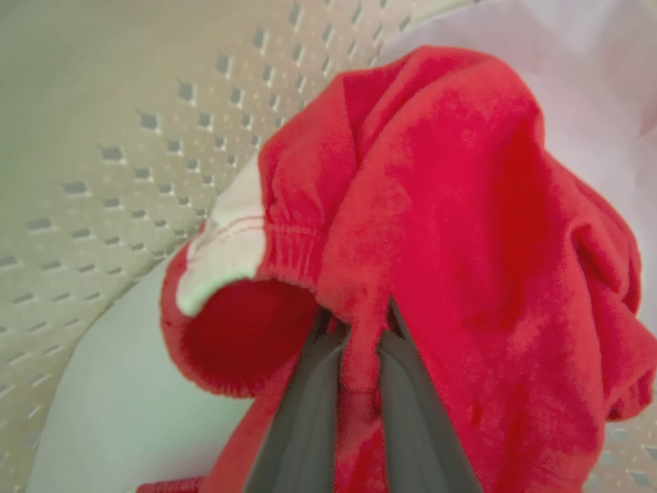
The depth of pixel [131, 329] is 0.14 m.
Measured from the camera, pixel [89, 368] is 0.14 m away.
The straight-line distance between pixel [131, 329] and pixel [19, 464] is 0.06 m.
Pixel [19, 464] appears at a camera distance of 0.12 m.
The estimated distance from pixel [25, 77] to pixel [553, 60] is 0.16 m.
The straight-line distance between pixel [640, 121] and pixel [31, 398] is 0.26 m.
